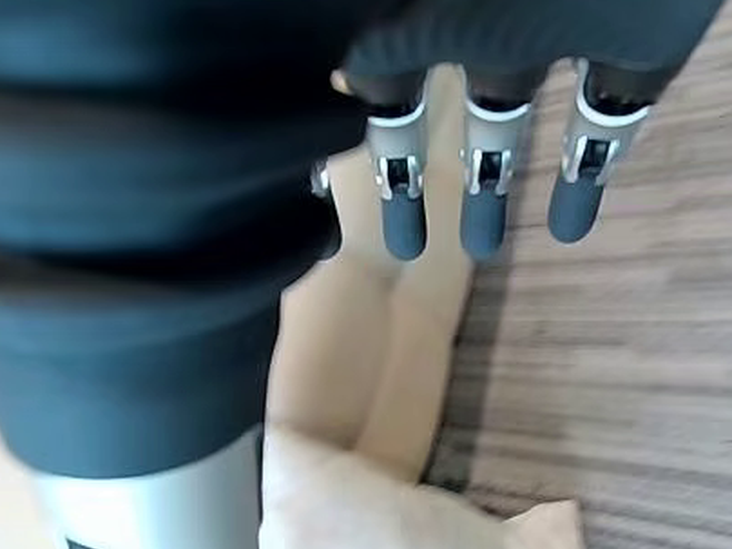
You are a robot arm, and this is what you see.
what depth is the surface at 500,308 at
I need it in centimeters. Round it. Approximately 77 cm.
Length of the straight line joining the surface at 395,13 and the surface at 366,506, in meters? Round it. Approximately 0.43 m.
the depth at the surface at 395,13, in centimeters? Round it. Approximately 7 cm.
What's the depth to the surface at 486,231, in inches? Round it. Approximately 7 in.
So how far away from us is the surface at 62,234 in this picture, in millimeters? Approximately 46 mm.
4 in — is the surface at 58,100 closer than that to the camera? Yes.
